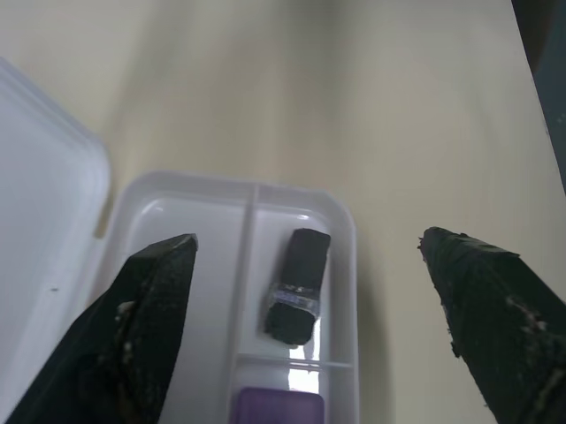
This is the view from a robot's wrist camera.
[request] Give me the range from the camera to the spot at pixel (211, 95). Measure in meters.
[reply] From the viewpoint of this photo, the spot at pixel (211, 95) is 0.18 m away.
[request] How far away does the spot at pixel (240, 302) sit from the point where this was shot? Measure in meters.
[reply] The camera sees the spot at pixel (240, 302) at a depth of 0.13 m.
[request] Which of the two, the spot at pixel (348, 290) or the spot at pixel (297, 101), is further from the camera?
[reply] Given the spot at pixel (348, 290) and the spot at pixel (297, 101), the farther one from the lens is the spot at pixel (297, 101).
